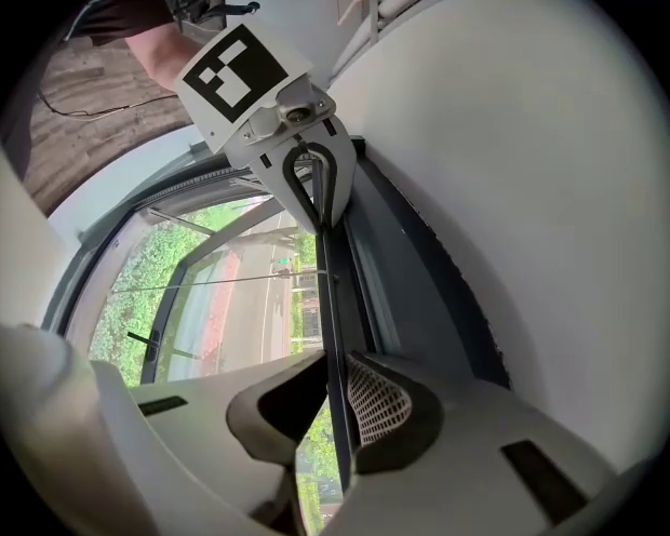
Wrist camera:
Compare the depth of pixel (471, 181) and pixel (391, 375); which is closer to the camera?
(A) pixel (391, 375) (B) pixel (471, 181)
(A) pixel (391, 375)
The bar at (330, 272) — depth?
(A) 2.8 in (B) 5.4 in
(B) 5.4 in
how much further is pixel (416, 192) than pixel (482, 293) from the cam
(A) 6.9 in (B) 3.3 in
(B) 3.3 in
What's the depth of pixel (471, 223) in this frame?
(A) 2.1 in (B) 4.5 in (C) 21.3 in (D) 9.8 in
(B) 4.5 in
